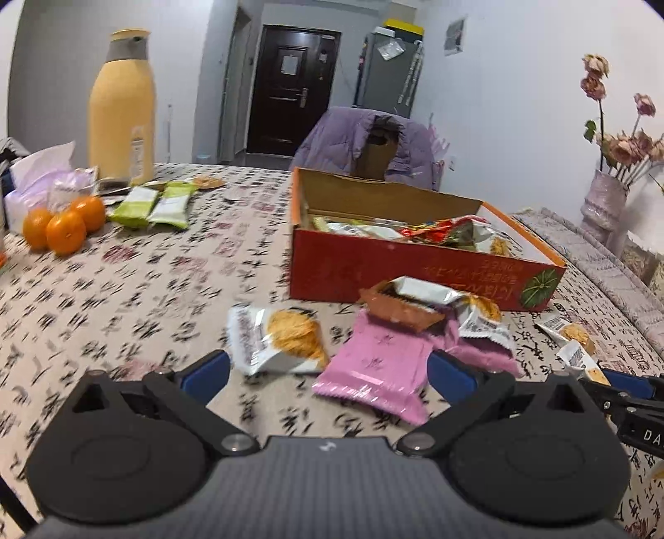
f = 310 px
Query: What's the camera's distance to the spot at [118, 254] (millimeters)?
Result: 293
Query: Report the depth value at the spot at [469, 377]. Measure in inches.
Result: 3.9
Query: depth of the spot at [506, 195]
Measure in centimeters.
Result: 128.9
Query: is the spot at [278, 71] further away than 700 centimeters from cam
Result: no
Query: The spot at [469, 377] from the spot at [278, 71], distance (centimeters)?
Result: 493.4
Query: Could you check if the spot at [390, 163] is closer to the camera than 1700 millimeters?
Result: yes
